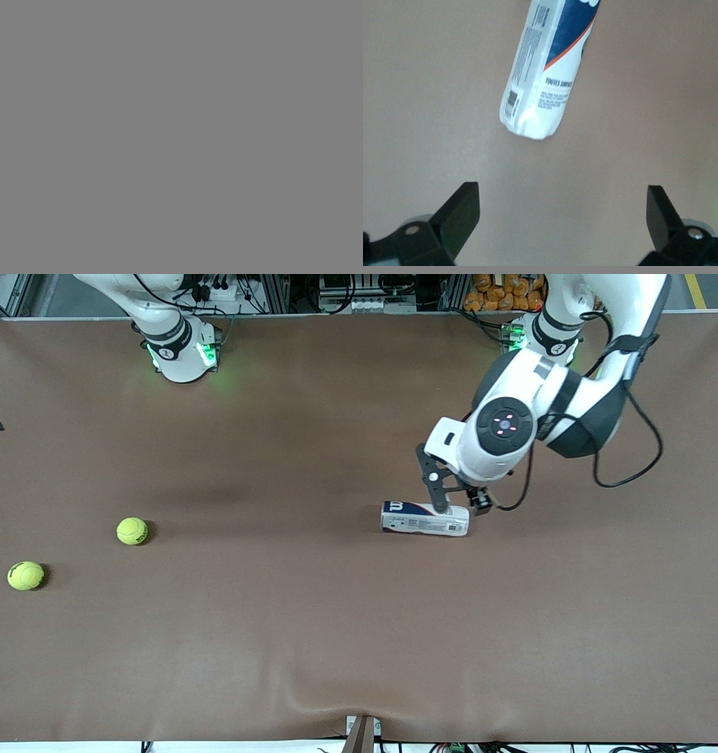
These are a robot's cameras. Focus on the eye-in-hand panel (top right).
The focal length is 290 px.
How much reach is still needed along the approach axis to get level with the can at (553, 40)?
Estimated 14.3 cm.

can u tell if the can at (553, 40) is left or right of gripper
Should be left.

